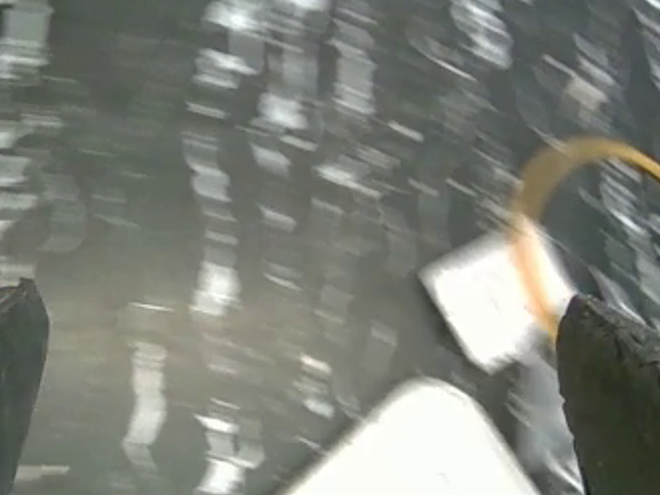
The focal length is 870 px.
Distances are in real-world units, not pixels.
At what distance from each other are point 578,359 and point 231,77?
376 millimetres

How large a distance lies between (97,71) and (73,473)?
20.4 cm

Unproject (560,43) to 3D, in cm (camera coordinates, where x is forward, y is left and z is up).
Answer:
(59.0, -15.8, 14.0)

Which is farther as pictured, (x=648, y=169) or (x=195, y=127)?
(x=648, y=169)

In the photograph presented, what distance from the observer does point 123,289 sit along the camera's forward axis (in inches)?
17.31

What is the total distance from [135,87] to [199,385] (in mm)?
162

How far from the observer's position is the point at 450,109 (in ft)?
1.781

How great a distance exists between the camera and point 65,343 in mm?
423

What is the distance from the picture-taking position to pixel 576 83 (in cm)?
59.0

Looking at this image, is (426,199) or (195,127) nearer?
(195,127)

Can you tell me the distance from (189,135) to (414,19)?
0.172 m

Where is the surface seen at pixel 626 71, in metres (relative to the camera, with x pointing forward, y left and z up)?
(0.611, -0.210, 0.125)

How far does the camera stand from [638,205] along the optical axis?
0.593 meters

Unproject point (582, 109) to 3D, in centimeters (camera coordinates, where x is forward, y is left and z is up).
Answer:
(58.8, -17.1, 9.4)

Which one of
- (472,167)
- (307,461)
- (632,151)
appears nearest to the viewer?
(307,461)

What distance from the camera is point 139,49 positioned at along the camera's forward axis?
1.525 ft

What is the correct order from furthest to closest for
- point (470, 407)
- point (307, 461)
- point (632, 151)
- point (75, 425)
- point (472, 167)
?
point (632, 151) > point (472, 167) > point (470, 407) > point (307, 461) > point (75, 425)

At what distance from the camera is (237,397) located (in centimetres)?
45.5

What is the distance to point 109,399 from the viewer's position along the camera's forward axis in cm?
42.8

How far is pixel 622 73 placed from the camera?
23.98 inches

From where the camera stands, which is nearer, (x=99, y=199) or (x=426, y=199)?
(x=99, y=199)

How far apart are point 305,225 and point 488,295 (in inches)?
4.59

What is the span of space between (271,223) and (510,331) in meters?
0.155
